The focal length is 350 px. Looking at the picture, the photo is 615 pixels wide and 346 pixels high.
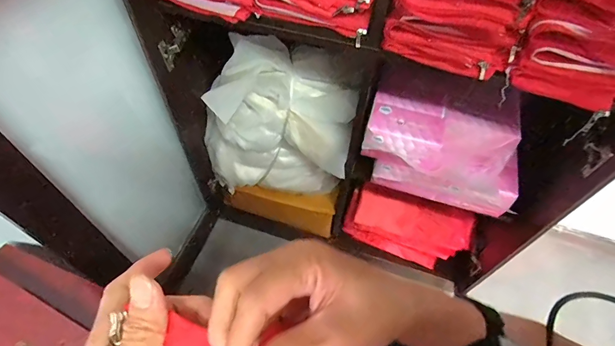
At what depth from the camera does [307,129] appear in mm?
788

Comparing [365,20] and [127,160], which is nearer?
[365,20]

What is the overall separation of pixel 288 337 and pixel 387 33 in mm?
487

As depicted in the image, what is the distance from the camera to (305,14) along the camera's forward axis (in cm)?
56.3

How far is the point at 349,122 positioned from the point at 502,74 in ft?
1.151

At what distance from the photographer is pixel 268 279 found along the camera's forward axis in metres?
0.173

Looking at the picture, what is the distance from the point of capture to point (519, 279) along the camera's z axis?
151.6 centimetres

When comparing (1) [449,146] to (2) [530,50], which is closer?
(2) [530,50]

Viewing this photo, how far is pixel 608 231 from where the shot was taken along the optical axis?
1217 millimetres

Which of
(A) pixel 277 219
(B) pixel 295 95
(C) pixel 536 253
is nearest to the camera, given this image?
(B) pixel 295 95

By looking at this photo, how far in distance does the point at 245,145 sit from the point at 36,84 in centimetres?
49.5

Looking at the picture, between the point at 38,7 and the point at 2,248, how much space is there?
526 mm

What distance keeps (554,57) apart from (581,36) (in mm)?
38

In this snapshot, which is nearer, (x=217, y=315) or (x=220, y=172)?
(x=217, y=315)

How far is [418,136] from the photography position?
0.672 metres

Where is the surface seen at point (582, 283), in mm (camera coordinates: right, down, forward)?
(1109, 446, 1429)

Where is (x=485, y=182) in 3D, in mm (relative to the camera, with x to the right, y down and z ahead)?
(349, 19, 696)

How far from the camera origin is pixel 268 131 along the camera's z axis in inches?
31.86

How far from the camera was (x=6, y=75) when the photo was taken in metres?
0.785

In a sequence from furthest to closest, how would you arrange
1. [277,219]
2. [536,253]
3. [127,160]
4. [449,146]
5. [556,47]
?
[536,253] → [277,219] → [127,160] → [449,146] → [556,47]

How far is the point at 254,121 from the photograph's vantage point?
77.9cm

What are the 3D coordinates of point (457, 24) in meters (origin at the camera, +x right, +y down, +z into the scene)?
(0.211, -0.209, 0.497)

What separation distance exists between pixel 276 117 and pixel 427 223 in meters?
0.568
